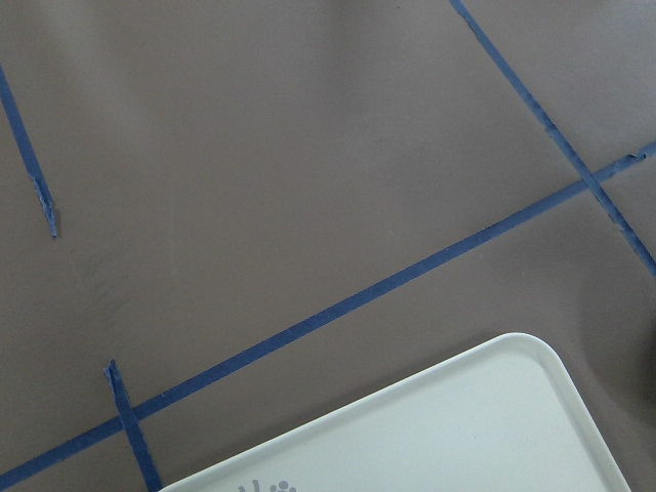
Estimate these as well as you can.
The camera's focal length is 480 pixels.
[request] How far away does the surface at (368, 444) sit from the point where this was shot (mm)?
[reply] 325 millimeters
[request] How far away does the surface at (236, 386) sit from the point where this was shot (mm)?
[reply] 333 millimeters
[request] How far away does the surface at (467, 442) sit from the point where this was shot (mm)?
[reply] 329 millimeters
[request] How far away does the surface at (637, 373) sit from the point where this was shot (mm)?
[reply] 351 millimeters
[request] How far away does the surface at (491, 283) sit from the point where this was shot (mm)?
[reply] 365 millimeters
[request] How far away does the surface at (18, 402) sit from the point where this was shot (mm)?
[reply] 323 millimeters
